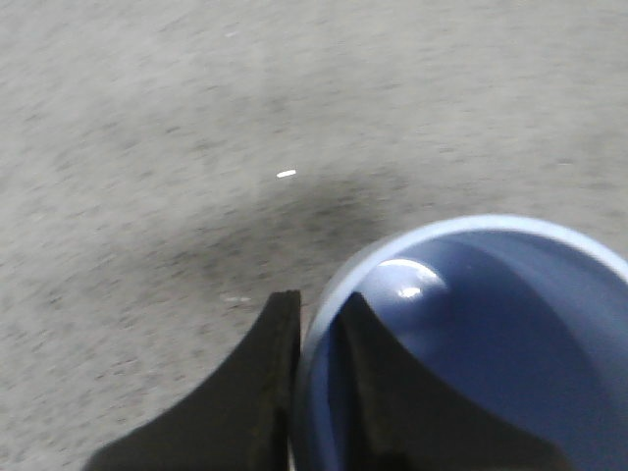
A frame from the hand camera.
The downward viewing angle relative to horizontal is 82°.
